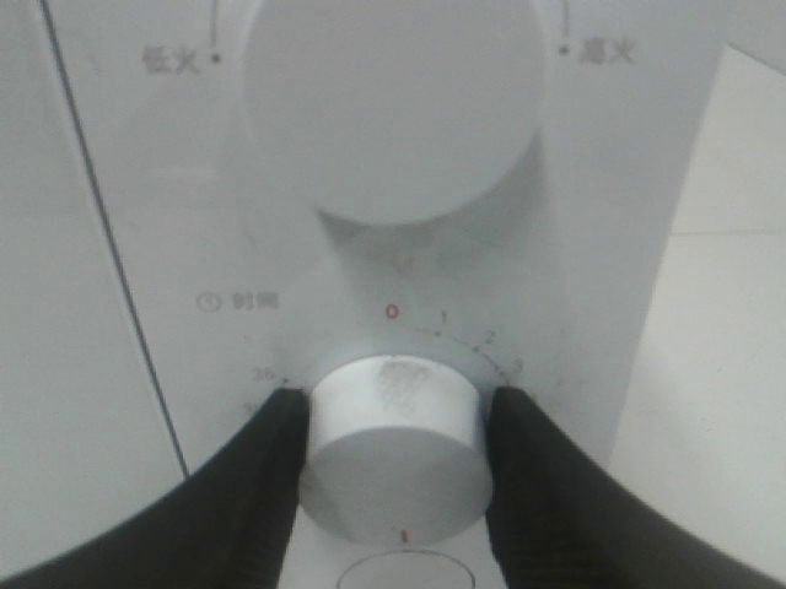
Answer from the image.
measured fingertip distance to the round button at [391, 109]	6.8 centimetres
